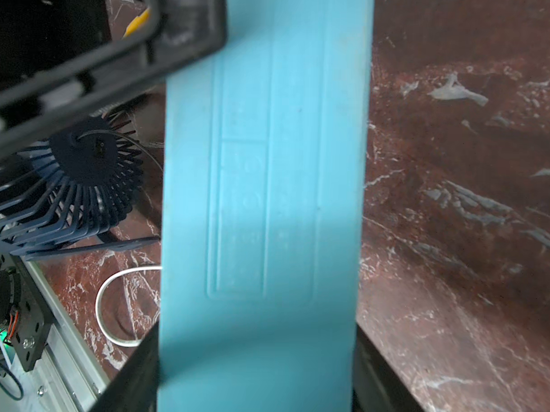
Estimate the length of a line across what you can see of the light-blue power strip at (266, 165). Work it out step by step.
Physical size ≈ 4.9 cm
Edge pixels: (166, 162), (364, 169)
Size in pixels = √((364 − 166)² + (169 − 162)²) = 198 px
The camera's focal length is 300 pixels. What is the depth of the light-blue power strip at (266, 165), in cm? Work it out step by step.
Distance from the camera = focal length × physical size ÷ size in pixels = 300 × 4.9 ÷ 198 = 7.4 cm
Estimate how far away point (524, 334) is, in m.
0.133
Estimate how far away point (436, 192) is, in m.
0.158
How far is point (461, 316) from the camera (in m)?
0.146
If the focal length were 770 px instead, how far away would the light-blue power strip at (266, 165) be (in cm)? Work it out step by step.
Distance from the camera = focal length × physical size ÷ size in pixels = 770 × 4.9 ÷ 198 = 19.1 cm
